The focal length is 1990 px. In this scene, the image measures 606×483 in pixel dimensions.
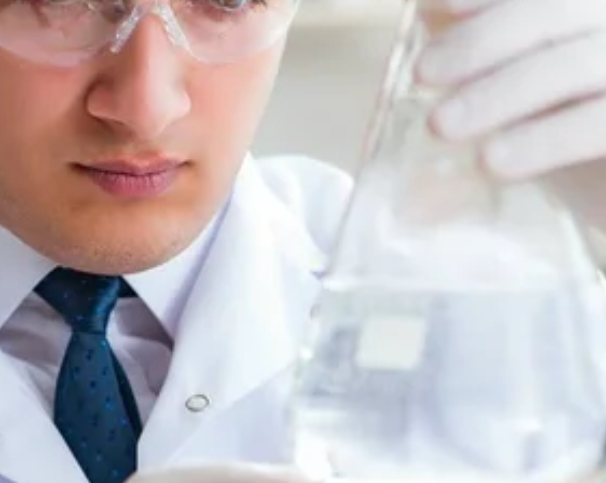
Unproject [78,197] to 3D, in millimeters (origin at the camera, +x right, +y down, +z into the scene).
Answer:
(-179, -35, 1599)

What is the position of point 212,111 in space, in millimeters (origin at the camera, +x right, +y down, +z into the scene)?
(-72, -104, 1595)

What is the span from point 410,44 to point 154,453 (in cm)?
66

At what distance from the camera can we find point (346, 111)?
386cm

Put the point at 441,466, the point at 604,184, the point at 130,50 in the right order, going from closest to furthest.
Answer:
1. the point at 441,466
2. the point at 604,184
3. the point at 130,50

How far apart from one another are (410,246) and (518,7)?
0.17 m

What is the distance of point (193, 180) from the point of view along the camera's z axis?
1.60 meters

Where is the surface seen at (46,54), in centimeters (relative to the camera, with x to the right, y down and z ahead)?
(-20, -15, 158)

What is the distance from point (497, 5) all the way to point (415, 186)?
0.41 ft

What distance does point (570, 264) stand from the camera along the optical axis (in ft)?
3.29

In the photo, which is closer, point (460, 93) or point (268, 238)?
point (460, 93)

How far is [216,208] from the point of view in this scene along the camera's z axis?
1.65 meters

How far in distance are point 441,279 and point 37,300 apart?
32.2 inches

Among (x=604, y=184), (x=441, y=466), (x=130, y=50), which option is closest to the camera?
(x=441, y=466)

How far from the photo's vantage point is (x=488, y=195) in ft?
3.30

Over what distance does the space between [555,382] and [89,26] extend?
2.34ft

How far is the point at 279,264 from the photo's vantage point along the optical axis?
5.84 ft

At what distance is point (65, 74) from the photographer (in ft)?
5.19

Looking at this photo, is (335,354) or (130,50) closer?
(335,354)

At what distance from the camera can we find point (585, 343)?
3.27 feet

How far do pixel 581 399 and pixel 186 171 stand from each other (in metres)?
0.67

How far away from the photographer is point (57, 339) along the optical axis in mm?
1734
